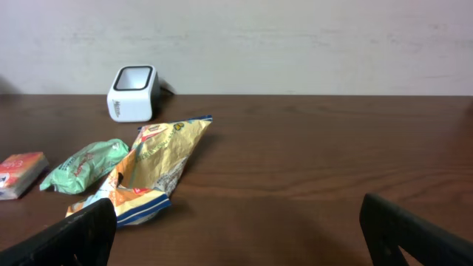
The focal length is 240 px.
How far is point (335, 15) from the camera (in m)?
0.509
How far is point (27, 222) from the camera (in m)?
0.292
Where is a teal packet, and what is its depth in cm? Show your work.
Pixel: (92, 162)
Edge pixels: (74, 155), (94, 181)
Apparent size = √((94 - 74)² + (181 - 155)²) = 33 px
Physical size ≈ 4.7 cm
Distance from the camera = focal length · physical size / apparent size = 240 · 4.7 / 33 = 34.2 cm
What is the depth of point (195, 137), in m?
0.355
